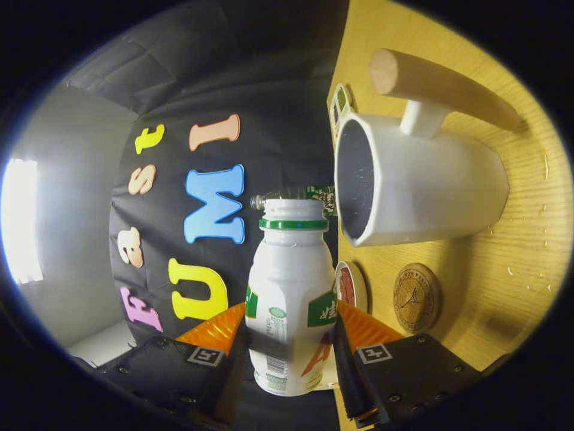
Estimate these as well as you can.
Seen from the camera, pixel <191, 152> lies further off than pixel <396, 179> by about 803 mm.
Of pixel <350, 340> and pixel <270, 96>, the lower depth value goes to pixel <350, 340>.
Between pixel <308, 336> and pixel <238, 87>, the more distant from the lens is pixel <238, 87>.
